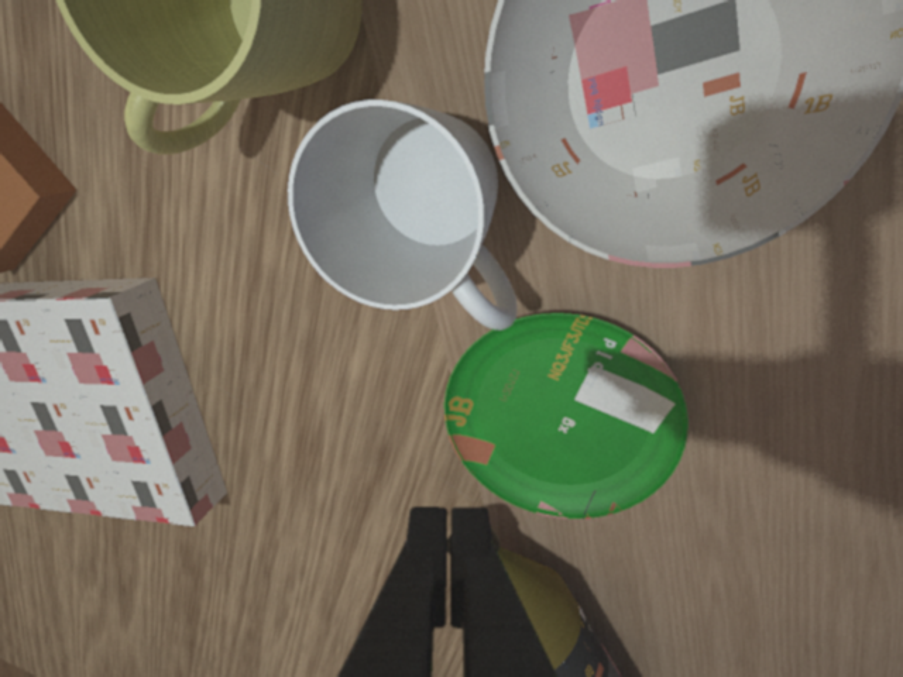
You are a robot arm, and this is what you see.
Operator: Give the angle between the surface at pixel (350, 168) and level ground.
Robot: 83 degrees
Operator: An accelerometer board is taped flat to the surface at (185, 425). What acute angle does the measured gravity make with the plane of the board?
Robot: 0 degrees
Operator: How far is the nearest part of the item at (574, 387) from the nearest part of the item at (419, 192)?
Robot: 18 millimeters
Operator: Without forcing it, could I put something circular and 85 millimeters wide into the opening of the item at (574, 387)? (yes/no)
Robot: yes
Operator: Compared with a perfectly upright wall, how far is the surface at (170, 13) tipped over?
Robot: 4 degrees
